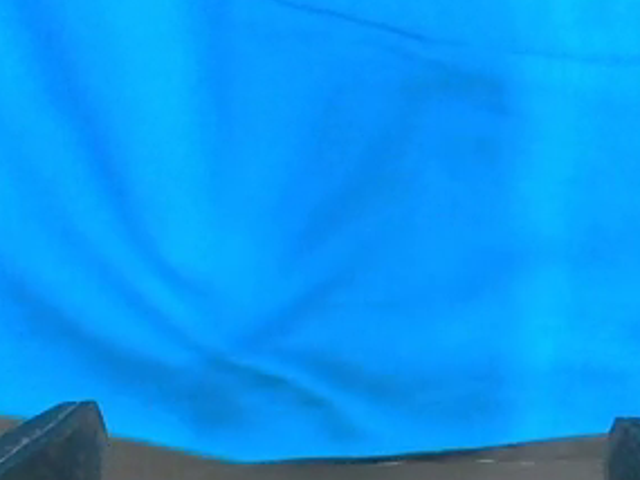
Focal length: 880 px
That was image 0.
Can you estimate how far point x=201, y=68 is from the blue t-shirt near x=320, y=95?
2.4 centimeters
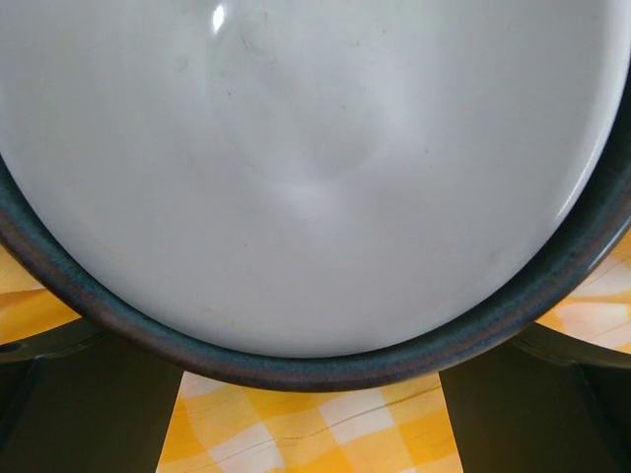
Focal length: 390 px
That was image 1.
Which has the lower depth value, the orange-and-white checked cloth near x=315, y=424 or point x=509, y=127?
point x=509, y=127
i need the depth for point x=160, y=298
7.2 centimeters
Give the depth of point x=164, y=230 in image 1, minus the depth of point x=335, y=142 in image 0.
-10.7 centimeters
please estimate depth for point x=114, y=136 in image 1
7.2 centimeters
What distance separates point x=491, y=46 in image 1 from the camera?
7.4 centimeters
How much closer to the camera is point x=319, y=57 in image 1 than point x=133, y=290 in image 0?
10.5 centimeters
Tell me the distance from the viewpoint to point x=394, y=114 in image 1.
8.0 centimeters
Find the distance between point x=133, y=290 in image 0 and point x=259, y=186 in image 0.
3.4 centimeters
